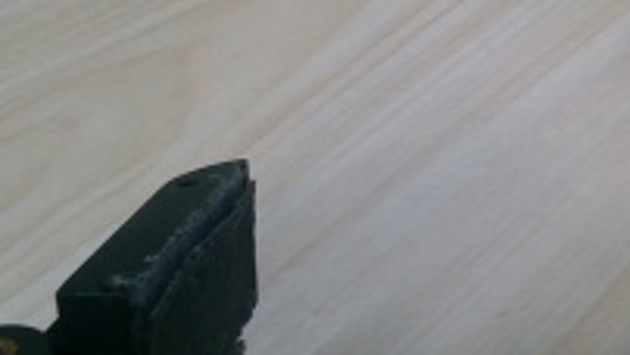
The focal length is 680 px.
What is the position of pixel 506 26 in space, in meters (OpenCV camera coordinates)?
(0.048, -0.038, 0.165)

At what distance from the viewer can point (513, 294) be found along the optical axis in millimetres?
128

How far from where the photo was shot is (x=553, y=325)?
0.405 ft

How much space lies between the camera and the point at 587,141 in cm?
14.4

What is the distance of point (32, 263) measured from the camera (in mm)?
146

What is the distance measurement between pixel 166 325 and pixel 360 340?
0.063 metres

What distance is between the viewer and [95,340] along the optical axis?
0.068 meters

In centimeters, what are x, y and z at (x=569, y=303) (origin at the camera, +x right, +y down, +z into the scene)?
(4.9, 2.4, 12.5)

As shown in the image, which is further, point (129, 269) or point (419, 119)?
point (419, 119)

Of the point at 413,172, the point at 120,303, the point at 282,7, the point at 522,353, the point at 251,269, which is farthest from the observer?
the point at 282,7

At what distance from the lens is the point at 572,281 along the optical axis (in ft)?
0.418

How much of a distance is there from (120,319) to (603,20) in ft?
0.467

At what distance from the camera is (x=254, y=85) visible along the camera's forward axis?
0.164 m

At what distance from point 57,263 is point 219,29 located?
68 millimetres

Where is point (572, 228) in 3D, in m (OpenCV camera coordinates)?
(0.053, 0.011, 0.133)

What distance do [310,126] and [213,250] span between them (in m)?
0.077

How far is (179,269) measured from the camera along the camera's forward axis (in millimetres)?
74

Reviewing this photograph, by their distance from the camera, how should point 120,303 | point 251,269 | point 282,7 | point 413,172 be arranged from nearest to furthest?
1. point 120,303
2. point 251,269
3. point 413,172
4. point 282,7

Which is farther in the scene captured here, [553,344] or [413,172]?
[413,172]

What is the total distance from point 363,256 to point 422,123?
0.116 ft

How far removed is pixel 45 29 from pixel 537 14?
0.124 meters

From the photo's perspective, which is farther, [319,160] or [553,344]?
[319,160]

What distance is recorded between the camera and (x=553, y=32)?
162 mm
